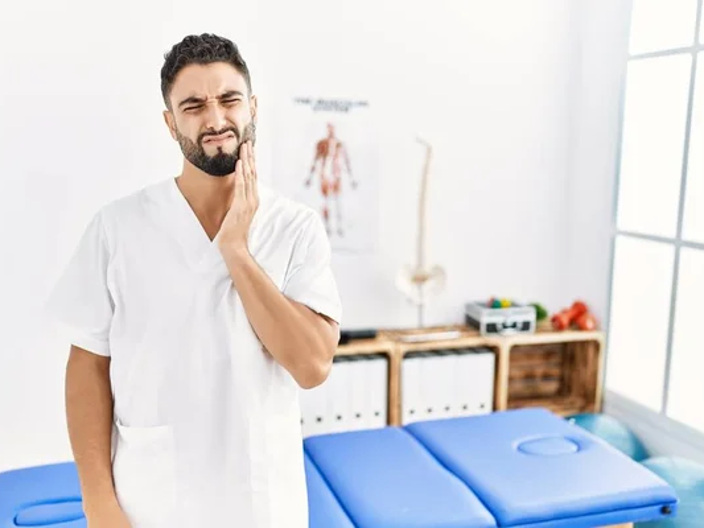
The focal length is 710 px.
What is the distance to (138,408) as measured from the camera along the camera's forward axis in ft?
4.06

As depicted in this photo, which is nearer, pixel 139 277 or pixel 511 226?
pixel 139 277

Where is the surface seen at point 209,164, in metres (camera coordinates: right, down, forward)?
(-0.25, -0.18, 1.24)

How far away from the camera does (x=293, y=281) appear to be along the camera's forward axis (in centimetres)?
128

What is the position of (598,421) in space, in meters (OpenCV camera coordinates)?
(1.03, 0.66, 2.96)

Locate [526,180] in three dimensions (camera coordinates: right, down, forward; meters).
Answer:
(0.81, -0.39, 3.31)

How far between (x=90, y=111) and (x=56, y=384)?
106 cm

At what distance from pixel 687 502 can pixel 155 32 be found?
8.10ft

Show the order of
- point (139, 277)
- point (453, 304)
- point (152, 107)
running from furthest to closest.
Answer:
point (453, 304) > point (152, 107) > point (139, 277)

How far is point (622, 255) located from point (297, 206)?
7.26 ft

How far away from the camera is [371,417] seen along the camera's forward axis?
290 cm

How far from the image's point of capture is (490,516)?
1806 mm

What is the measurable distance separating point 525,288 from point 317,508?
1.87 metres

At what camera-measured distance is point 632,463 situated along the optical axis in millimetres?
2104

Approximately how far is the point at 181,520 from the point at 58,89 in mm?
1880

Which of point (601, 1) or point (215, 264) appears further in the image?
point (601, 1)

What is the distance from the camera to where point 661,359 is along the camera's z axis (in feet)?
9.61

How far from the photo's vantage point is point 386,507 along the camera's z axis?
181 centimetres

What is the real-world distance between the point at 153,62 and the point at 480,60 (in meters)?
1.41

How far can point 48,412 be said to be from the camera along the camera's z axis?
271cm

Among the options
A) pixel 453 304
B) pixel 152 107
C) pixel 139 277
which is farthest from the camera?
pixel 453 304

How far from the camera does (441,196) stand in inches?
125
